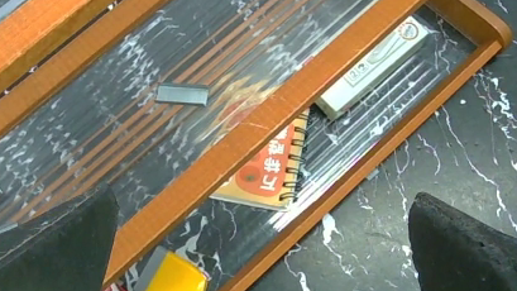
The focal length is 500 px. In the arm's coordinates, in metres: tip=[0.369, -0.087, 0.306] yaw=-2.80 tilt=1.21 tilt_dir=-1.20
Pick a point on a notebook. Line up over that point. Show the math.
Notebook: pixel (267, 182)
Where the gripper would land: (293, 275)
Offset right in the image: about -0.021 m
Offset up in the image: about 0.078 m
Image right, in the arm's axes = (cos(yaw), sin(yaw)) = (cos(-2.80), sin(-2.80)) = (-0.942, -0.335)
Image up, in the arm's axes = (-sin(yaw), cos(yaw)) = (0.335, -0.942)
Move = offset right * image right + offset up * image up = -0.021 * (-0.942, -0.335) + 0.078 * (0.335, -0.942) = (0.046, -0.066) m
Target = tip + move = (0.369, -0.087) + (0.046, -0.066) = (0.415, -0.153) m
Distance to move = sqrt(0.046^2 + (-0.066)^2) = 0.080 m
Lined up to begin with (within 0.02 m)? 0.080 >= 0.02, so no
